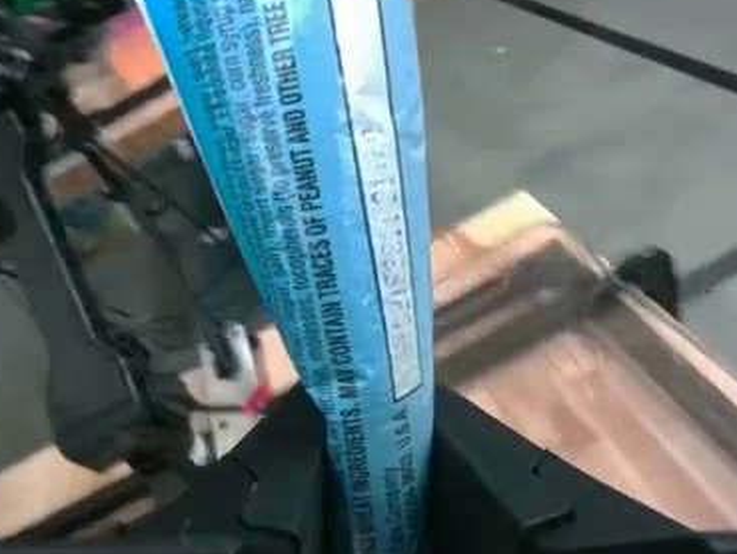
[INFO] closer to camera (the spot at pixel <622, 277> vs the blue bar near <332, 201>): The blue bar near <332, 201>
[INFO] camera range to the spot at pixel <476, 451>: 8 cm
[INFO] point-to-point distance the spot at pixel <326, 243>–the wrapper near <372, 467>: 3 cm
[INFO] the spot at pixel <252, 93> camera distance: 7 cm
